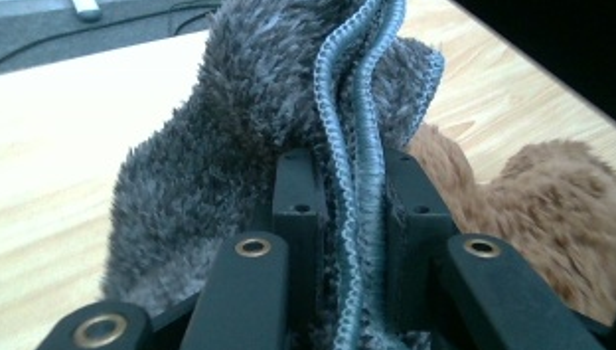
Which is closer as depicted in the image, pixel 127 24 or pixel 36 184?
pixel 36 184

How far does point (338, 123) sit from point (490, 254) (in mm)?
46

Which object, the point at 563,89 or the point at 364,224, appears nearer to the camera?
the point at 364,224

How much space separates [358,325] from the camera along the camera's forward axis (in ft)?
0.28

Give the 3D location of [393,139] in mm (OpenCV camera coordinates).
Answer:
(24, -10, 119)

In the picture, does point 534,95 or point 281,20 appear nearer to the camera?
point 281,20

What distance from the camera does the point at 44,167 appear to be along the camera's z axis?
30.0 cm

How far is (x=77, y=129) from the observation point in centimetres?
32.5

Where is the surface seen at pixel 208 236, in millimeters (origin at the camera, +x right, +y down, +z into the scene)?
(-28, 17, 119)

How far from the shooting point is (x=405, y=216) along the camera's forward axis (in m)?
0.08

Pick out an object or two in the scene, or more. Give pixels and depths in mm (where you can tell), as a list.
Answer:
- bear [567,220]
- cloth [233,121]: 124 mm

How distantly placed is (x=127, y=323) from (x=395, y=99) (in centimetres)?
9.0

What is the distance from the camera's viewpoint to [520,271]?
6.8 cm

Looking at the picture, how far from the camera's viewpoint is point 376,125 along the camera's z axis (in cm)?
10.2

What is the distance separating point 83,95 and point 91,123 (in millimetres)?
33

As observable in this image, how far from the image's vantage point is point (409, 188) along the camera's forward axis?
9.0cm

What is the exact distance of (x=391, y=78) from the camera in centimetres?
12.1

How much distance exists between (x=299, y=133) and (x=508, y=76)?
429 millimetres
